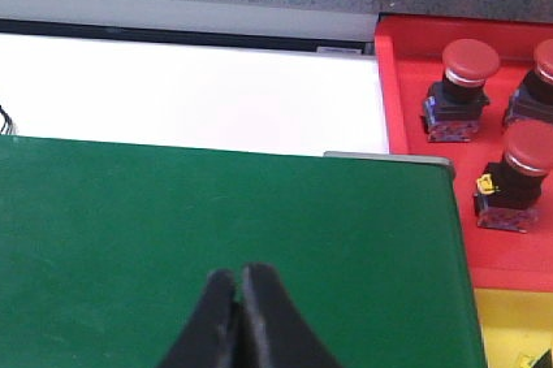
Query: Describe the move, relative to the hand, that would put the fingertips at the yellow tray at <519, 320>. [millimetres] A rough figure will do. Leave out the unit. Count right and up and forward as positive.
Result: 166, -165, 228
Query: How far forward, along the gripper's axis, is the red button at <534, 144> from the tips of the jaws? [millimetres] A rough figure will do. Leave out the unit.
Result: 269
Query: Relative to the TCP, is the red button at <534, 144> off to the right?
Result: Yes.
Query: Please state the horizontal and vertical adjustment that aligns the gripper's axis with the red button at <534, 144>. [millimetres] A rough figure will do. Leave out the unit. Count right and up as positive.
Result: 176, -68
